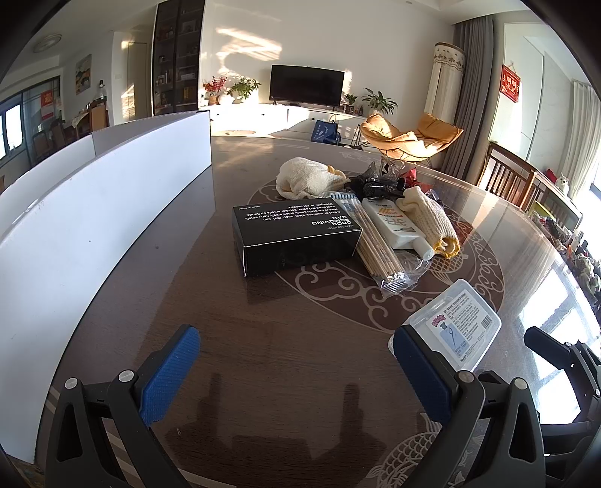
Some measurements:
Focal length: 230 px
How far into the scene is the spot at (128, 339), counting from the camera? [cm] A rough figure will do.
12 cm
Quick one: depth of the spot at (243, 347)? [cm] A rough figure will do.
13 cm
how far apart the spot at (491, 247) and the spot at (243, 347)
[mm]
365 mm
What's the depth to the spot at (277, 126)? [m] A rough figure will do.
2.40 m
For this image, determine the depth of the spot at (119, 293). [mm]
148 mm
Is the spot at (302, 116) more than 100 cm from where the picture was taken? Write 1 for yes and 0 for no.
1
